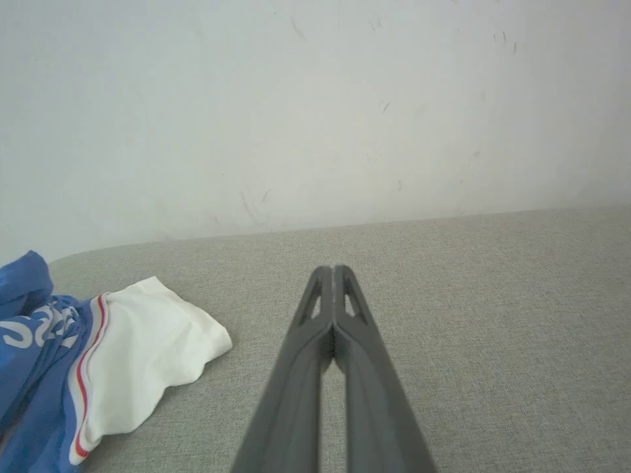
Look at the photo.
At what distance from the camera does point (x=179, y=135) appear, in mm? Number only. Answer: 496
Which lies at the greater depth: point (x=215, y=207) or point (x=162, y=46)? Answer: point (x=215, y=207)
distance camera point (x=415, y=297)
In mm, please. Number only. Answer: 291
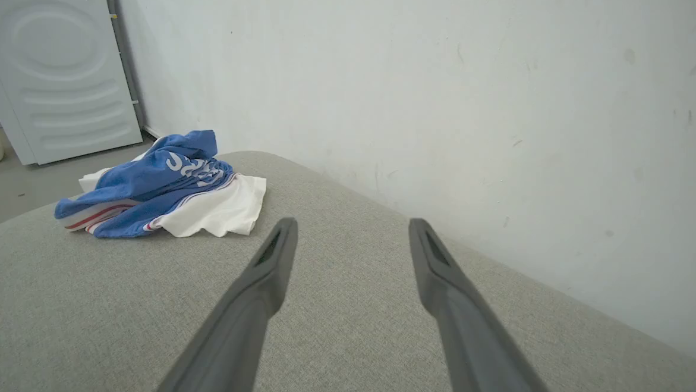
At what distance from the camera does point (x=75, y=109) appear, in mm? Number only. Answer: 1221
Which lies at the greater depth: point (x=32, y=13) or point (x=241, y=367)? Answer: point (x=32, y=13)
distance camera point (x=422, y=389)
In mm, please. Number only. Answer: 217
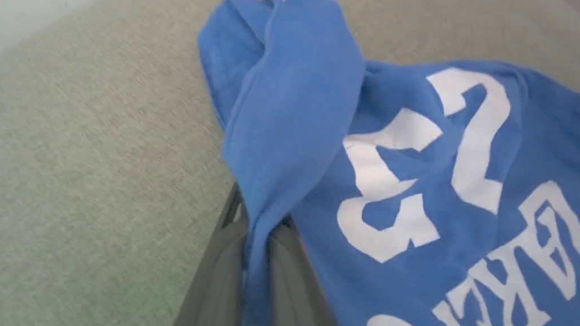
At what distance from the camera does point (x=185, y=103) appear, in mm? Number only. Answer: 173
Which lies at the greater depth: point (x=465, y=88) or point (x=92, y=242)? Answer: point (x=465, y=88)
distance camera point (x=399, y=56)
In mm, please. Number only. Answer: 229
